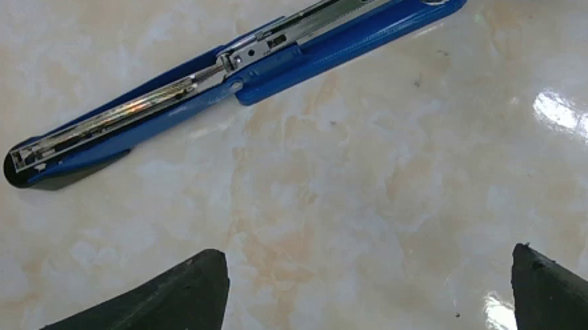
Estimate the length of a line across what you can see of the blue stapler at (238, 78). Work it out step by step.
Actual size ≈ 3.7 cm
Edge pixels: (223, 46), (251, 104)
Apparent size = √((251 − 223)² + (104 − 46)²) = 64 px
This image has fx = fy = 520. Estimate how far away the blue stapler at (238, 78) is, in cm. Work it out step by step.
Distance = focal length × actual size ÷ apparent size = 520 × 3.7 ÷ 64 = 30.1 cm
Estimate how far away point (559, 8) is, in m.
0.30
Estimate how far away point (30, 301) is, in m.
0.31
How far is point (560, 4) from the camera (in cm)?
29.8
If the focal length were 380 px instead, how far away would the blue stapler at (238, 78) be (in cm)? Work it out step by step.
Distance = focal length × actual size ÷ apparent size = 380 × 3.7 ÷ 64 = 22.0 cm
